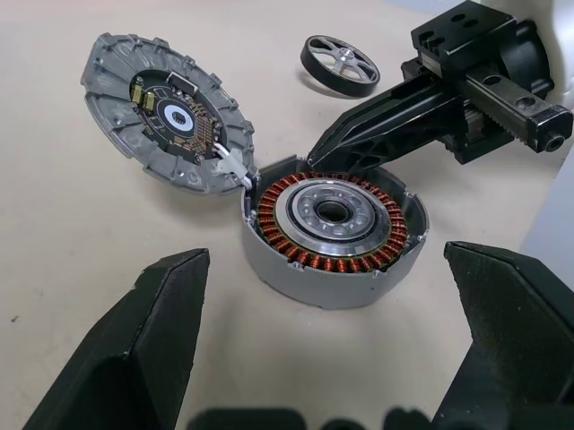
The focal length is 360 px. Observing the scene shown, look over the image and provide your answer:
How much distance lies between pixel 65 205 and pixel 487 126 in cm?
21.2

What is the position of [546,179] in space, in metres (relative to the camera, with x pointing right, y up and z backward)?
(0.190, 0.028, -0.256)

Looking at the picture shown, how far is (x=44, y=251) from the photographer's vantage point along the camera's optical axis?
0.160 m

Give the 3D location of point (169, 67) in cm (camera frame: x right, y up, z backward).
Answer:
(-6.0, 7.5, -17.5)

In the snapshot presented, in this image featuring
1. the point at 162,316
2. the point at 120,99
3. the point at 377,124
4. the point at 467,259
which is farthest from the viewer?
the point at 377,124

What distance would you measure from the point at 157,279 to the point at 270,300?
3.46 inches

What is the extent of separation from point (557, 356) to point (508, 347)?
1.3 centimetres

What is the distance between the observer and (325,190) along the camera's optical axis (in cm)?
18.1

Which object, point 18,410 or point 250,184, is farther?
point 250,184

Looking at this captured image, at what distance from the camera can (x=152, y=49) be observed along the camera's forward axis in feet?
0.563

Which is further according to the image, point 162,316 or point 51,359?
point 51,359

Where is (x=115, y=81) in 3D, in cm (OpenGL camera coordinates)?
(-7.0, 5.5, -14.2)

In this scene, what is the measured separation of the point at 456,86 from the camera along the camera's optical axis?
0.148 meters

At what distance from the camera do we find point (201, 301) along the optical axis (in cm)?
9.5

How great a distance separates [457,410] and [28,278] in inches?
7.15

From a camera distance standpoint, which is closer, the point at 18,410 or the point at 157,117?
the point at 18,410

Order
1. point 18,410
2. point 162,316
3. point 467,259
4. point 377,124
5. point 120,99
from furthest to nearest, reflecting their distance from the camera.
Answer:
point 377,124
point 120,99
point 18,410
point 467,259
point 162,316

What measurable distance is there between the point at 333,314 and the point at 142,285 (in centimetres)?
10.1

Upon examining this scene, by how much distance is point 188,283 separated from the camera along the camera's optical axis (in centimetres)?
8.6

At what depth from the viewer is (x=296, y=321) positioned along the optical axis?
0.151 m

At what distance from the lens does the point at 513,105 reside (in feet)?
0.398

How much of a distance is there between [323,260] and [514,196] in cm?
16.4

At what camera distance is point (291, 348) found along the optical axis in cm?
14.2
